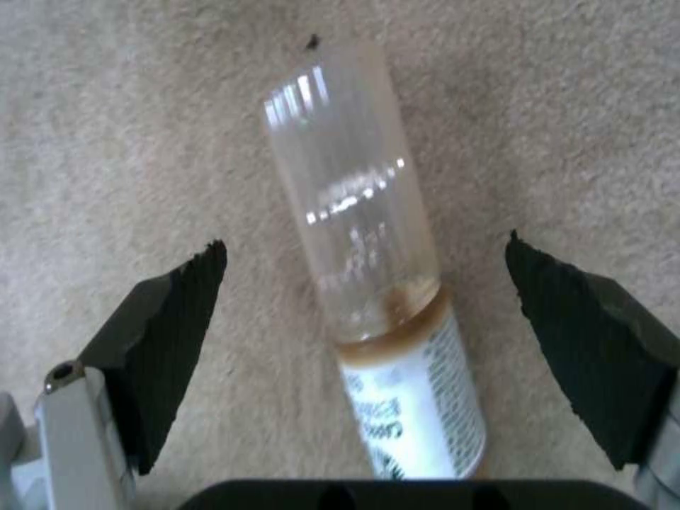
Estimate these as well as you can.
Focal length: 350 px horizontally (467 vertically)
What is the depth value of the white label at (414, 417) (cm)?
About 13.3cm

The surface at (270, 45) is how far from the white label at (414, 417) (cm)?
About 14.5cm

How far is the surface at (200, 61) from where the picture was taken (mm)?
About 181mm

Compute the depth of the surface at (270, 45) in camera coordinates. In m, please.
About 0.171m

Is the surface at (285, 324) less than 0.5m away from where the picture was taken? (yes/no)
Yes

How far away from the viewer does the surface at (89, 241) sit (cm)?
About 21.6cm

